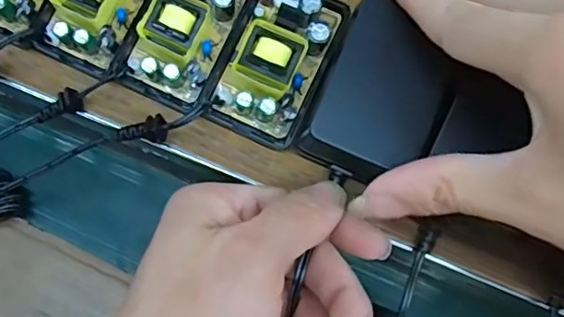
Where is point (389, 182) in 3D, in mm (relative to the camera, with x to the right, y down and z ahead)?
(35, 8, 197)

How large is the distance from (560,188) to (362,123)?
70 millimetres

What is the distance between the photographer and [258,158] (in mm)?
239

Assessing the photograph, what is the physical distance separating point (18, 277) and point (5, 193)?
4.3cm

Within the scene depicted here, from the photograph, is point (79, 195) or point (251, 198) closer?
point (251, 198)

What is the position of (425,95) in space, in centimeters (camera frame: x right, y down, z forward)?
(5.2, -2.4, 21.4)

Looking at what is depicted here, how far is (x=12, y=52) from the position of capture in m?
0.230

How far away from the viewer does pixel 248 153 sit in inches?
9.42

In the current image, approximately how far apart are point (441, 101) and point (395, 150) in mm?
26

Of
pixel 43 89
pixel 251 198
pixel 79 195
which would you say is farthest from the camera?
pixel 79 195

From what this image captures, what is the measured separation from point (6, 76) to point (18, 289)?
108 mm

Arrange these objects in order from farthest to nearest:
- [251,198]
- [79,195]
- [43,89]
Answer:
[79,195] > [43,89] > [251,198]

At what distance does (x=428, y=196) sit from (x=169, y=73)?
0.360 ft

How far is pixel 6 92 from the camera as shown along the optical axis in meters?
0.246

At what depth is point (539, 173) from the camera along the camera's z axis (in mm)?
164

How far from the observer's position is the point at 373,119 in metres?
0.213

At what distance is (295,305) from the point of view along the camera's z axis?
20.9 cm

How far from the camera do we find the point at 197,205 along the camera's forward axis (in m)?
0.191

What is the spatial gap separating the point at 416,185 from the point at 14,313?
19.6 centimetres

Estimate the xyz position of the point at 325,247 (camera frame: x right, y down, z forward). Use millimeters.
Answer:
(15, 34, 212)

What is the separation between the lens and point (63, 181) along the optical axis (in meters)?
0.302
